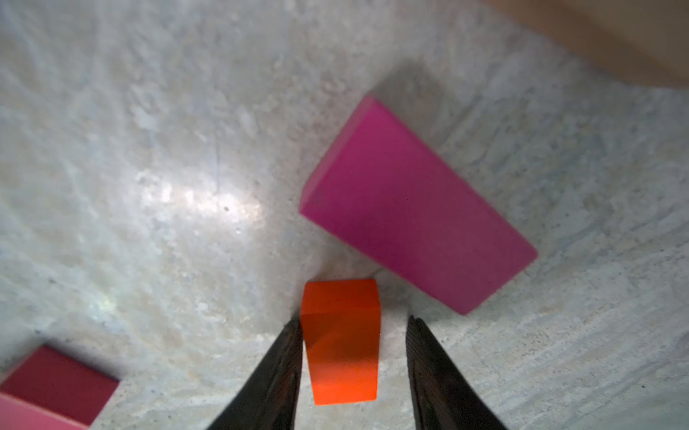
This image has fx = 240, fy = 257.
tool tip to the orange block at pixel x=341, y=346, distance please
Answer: Distance is 1.5 cm.
